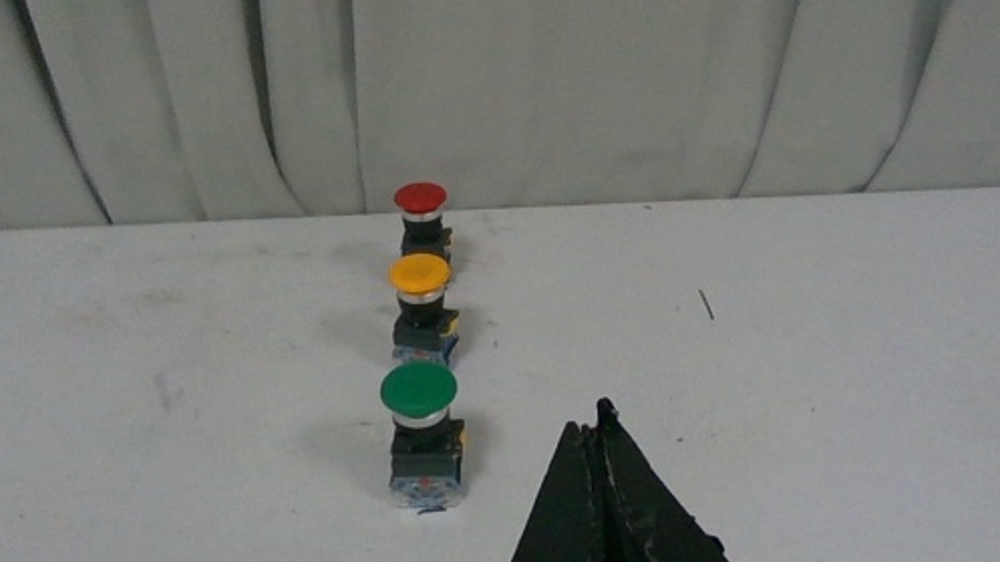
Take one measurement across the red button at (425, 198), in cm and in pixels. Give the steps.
Physical span ≈ 3.6 cm
Edges: (395, 198), (445, 198)
Span in pixels = 445 − 395 = 50 px
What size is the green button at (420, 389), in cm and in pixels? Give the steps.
Physical span ≈ 3.6 cm
Edges: (381, 389), (455, 389)
Span in pixels = 455 − 381 = 74 px
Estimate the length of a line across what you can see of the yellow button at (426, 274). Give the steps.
Physical span ≈ 3.6 cm
Edges: (391, 274), (449, 274)
Span in pixels = 449 − 391 = 58 px
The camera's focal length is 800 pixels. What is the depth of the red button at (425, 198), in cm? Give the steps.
Depth = focal length × physical span / span in pixels = 800 × 3.6 / 50 = 57.6 cm
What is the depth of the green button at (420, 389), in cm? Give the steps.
Depth = focal length × physical span / span in pixels = 800 × 3.6 / 74 = 38.9 cm
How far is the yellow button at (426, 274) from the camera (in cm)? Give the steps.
Depth = focal length × physical span / span in pixels = 800 × 3.6 / 58 = 49.7 cm
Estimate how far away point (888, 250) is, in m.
0.64
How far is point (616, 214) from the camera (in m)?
0.70
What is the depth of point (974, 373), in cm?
51.2
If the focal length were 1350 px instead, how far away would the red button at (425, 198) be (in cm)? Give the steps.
Depth = focal length × physical span / span in pixels = 1350 × 3.6 / 50 = 97.2 cm
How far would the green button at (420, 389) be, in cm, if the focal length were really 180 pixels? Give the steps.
Depth = focal length × physical span / span in pixels = 180 × 3.6 / 74 = 8.8 cm
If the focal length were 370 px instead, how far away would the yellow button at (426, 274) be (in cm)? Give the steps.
Depth = focal length × physical span / span in pixels = 370 × 3.6 / 58 = 23.0 cm
